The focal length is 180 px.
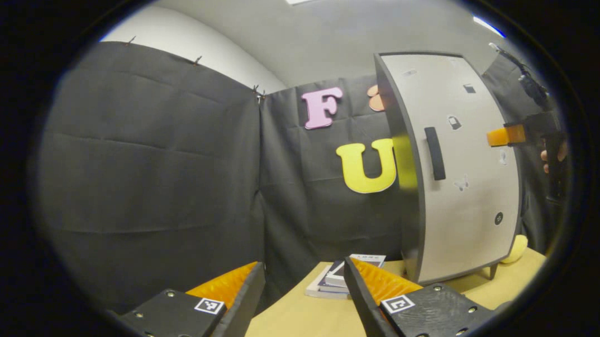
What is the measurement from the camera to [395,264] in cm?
74.3

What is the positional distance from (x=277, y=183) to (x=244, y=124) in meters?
0.533

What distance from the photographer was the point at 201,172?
80.9 cm

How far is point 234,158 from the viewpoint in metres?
1.043

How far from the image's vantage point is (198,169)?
79.8 cm

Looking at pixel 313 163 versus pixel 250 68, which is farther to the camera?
pixel 250 68

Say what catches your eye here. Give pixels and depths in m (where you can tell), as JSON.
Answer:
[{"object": "dark vertical handle", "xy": [435, 153], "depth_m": 0.348}, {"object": "wooden table", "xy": [303, 330]}, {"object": "tall grey cabinet", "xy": [465, 196]}]

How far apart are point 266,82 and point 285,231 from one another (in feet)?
7.525

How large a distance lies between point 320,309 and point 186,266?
0.615m

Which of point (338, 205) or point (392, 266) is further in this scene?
point (338, 205)

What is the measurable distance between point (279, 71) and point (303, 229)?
108.97 inches

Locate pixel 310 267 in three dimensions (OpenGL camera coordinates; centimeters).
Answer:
(6.8, -76.2, -103.8)

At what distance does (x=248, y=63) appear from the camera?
1976 mm

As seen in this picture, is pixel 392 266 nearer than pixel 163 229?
No

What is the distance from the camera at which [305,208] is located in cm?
110.7

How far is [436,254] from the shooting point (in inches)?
13.07

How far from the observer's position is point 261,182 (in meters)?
1.206

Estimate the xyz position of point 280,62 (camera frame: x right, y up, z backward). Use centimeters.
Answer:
(-31.7, 191.3, -234.7)
